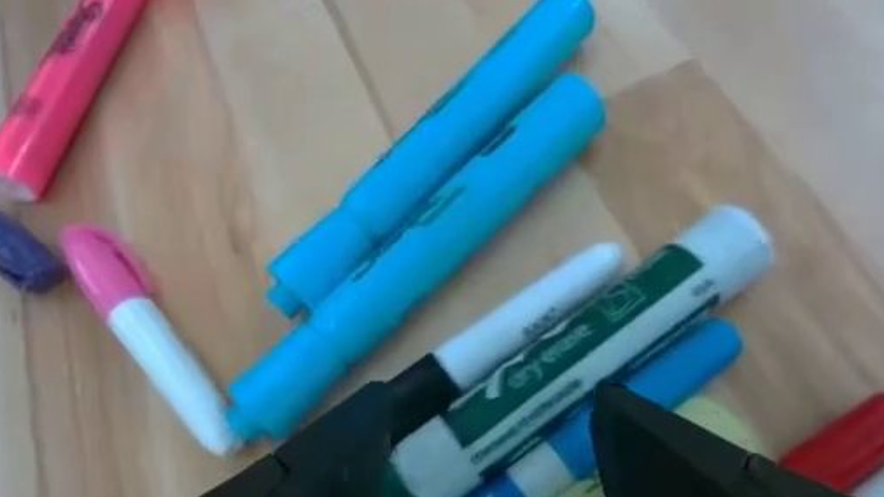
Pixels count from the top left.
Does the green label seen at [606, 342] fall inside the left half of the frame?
no
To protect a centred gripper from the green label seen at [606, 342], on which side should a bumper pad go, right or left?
right
